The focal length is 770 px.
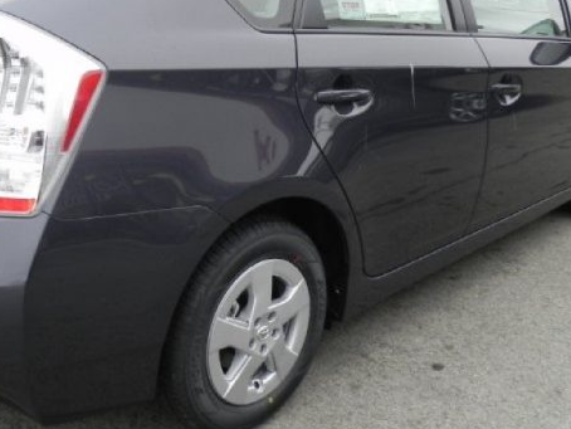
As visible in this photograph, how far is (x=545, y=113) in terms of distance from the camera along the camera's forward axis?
11.3 ft

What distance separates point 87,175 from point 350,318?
1.27 metres

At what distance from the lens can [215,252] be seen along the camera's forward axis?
211 centimetres

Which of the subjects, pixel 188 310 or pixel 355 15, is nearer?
pixel 188 310

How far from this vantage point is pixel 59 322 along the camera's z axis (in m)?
1.81

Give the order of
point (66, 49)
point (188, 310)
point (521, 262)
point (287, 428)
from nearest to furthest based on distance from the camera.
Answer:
point (66, 49) < point (188, 310) < point (287, 428) < point (521, 262)

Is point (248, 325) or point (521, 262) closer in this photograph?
point (248, 325)

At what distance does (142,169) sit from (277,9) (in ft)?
2.36

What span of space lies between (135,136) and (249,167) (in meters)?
0.37

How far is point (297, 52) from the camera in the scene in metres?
2.23

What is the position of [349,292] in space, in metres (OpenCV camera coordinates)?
(0.21, 0.26, 2.65)

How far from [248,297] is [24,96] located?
0.89 meters

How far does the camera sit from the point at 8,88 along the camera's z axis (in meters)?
1.73

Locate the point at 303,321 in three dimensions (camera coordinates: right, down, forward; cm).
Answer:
(6, 34, 249)

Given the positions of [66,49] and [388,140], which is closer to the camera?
[66,49]

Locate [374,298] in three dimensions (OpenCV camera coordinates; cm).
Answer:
(31, 30, 279)

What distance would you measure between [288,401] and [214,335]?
540mm

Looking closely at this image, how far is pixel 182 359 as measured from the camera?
2102 millimetres

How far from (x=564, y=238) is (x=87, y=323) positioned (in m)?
3.02

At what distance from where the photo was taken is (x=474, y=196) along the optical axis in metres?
3.13

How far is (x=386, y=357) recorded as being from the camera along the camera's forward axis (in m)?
2.90

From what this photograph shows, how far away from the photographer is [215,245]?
2111mm

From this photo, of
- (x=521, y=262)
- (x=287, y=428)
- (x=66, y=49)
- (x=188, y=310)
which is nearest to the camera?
(x=66, y=49)
